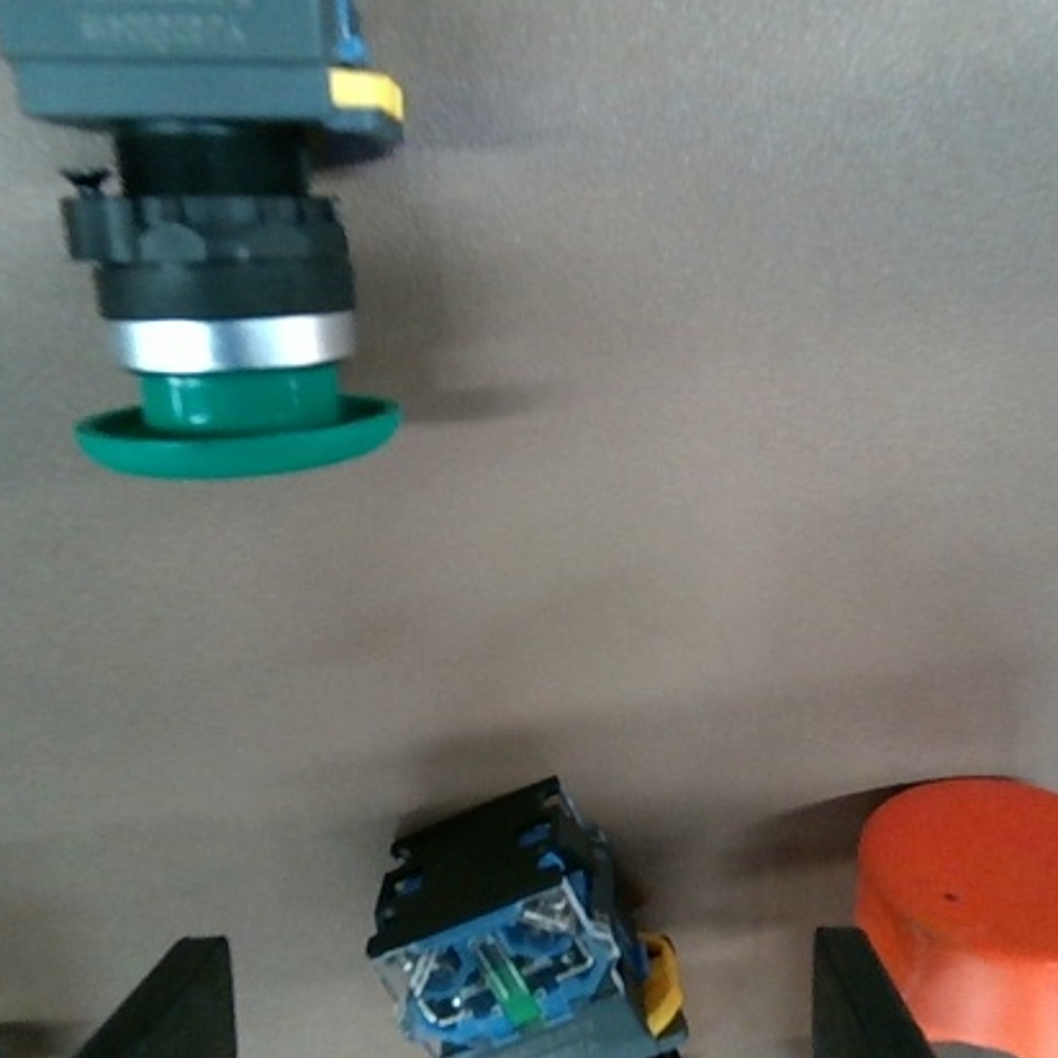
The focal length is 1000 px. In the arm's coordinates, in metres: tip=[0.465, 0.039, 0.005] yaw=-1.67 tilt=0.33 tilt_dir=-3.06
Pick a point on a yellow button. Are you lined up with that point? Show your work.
Yellow button: pixel (532, 979)
Where the gripper would land: (528, 955)
Gap right in the image ~ 0.001 m
Gap up in the image ~ 0.005 m (measured in the arm's xy plane; from this camera angle, the point appears below the landing spot)
Image right, in the arm's axes = (cos(yaw), sin(yaw)) = (cos(-1.67), sin(-1.67)) = (-0.099, -0.995)
Image up, in the arm's axes = (-sin(yaw), cos(yaw)) = (0.995, -0.099)
Move = gap right * image right + gap up * image up = 0.001 * (-0.099, -0.995) + 0.005 * (0.995, -0.099) = (0.005, -0.001) m
New position = tip + move = (0.465, 0.039) + (0.005, -0.001) = (0.470, 0.038) m
Distance to move = sqrt(0.005**2 + (-0.001)**2) = 0.005 m
Lined up (within 0.02 m)? 0.005 < 0.02, so yes
